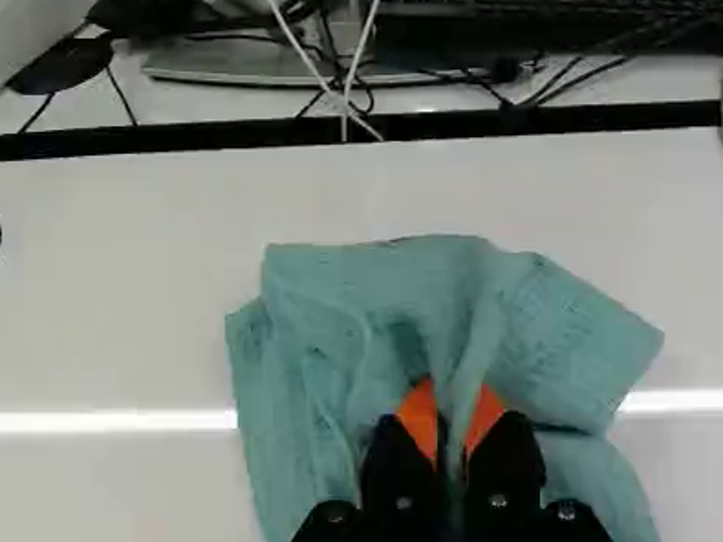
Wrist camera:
[INFO] the surface at (478, 222) distance from lens: 11.1 inches
[INFO] the surface at (399, 46) depth (from camera): 15.2 inches
[INFO] the surface at (110, 389) depth (from camera): 9.6 inches
[INFO] spatial distance the surface at (110, 389) to the surface at (205, 453): 2.6 inches
